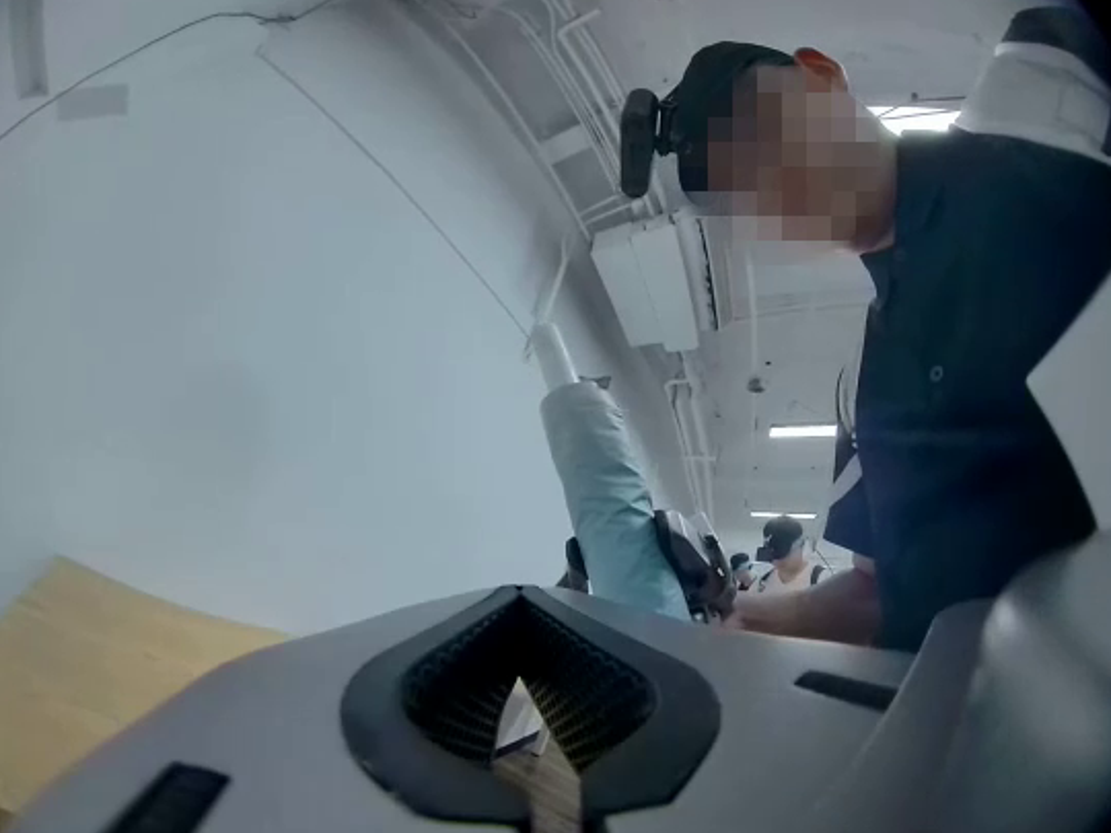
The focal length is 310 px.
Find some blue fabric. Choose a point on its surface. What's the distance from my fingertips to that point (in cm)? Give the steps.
Where the fingertips would meet: pixel (538, 570), depth: about 11.0 cm
Blue fabric: pixel (607, 496), depth: about 21.9 cm
Ahead = object depth - fingertip depth = 21.9 - 11.0 = 10.9 cm
Right of the fingertips: about 5.9 cm
Down from the fingertips: about -0.3 cm
Total distance = sqrt(ahead^2 + right^2 + down^2) = sqrt(10.9^2 + 5.9^2 + (-0.3)^2) = 12.4 cm
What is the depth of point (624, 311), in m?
2.038
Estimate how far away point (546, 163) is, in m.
1.486
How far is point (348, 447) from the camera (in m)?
0.821
